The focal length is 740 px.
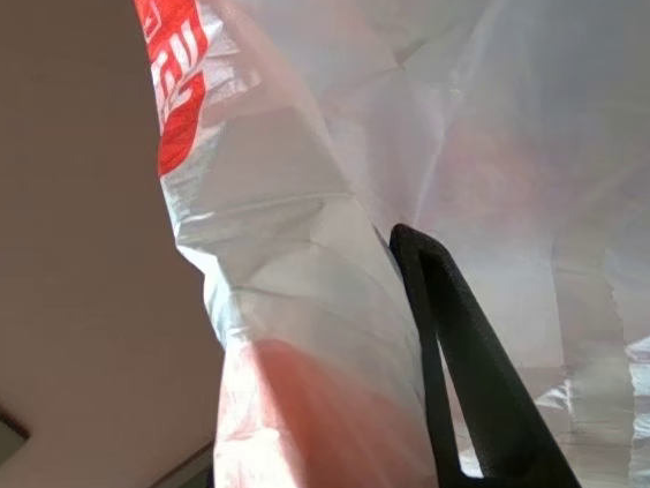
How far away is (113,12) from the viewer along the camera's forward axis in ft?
1.860

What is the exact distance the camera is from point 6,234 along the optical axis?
2.010ft

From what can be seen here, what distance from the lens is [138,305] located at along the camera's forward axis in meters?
0.635

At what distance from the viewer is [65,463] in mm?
670

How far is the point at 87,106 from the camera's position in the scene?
0.587 metres

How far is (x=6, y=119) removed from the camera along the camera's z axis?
58.7 centimetres

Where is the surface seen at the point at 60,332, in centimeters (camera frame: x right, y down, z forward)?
(-22.7, 7.7, 63.6)

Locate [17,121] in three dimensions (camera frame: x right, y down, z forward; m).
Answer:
(-0.240, -0.095, 0.588)

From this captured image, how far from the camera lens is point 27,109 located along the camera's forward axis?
1.920ft

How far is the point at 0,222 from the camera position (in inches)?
23.99

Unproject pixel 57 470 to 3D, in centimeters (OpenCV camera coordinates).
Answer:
(-24.4, 20.6, 67.0)

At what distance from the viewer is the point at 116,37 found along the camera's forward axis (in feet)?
1.875
